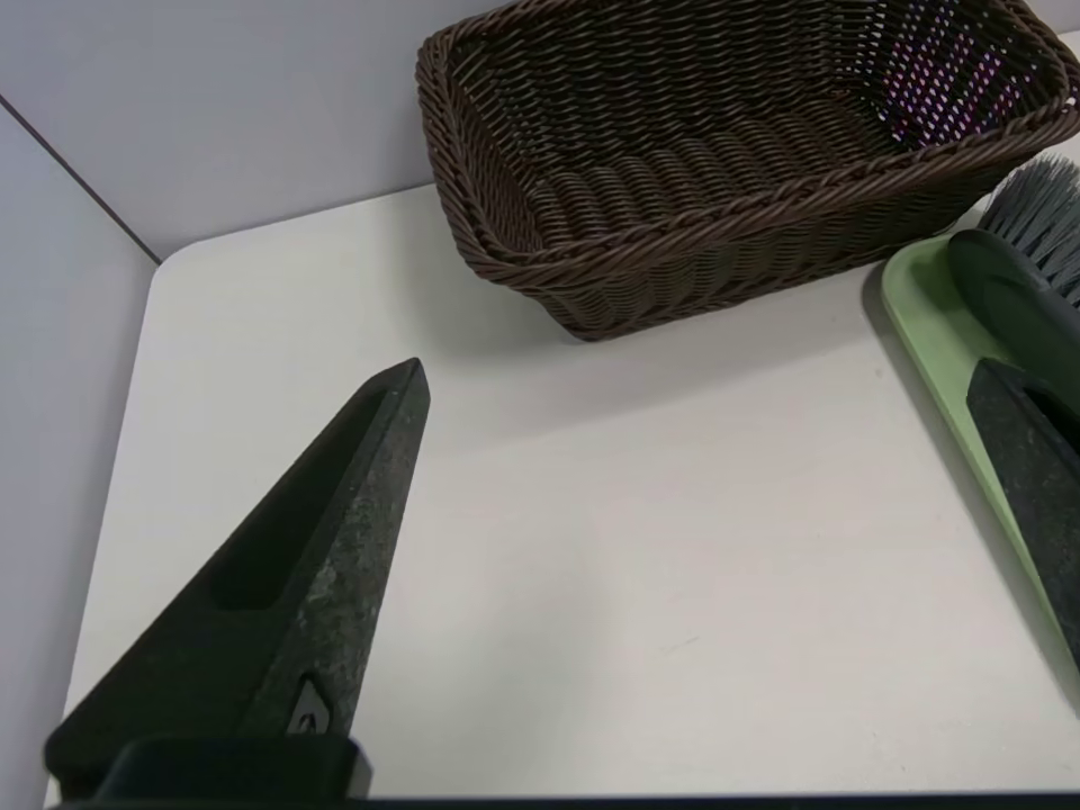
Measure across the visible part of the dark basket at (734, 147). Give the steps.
Actual span ≈ 30.1 cm
Edges: (441, 203), (1057, 37)
Span in the image = √((1057 − 441)² + (203 − 37)²) = 638 px
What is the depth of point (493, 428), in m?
0.381
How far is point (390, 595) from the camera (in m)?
0.338
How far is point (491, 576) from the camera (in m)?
0.337
